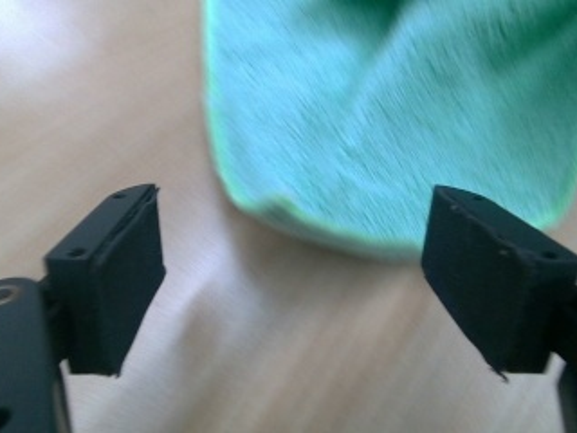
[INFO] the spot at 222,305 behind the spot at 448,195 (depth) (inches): 2.0
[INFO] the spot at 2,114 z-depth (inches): 6.4
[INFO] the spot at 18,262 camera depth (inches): 5.4
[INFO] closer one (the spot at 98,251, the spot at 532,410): spot at 98,251
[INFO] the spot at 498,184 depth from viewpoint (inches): 5.6
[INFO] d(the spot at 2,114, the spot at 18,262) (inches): 2.8
